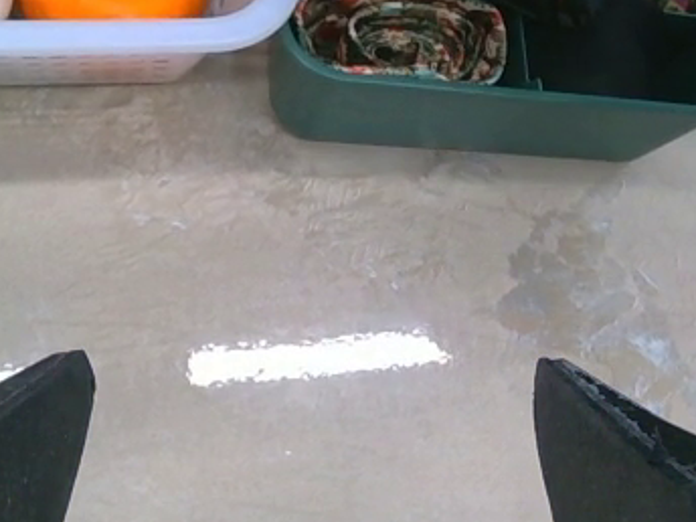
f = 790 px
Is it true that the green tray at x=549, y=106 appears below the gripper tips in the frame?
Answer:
No.
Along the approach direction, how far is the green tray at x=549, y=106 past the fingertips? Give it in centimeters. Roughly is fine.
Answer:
Still 19 cm.
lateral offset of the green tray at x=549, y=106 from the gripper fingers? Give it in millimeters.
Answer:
94 mm to the right, more or less.
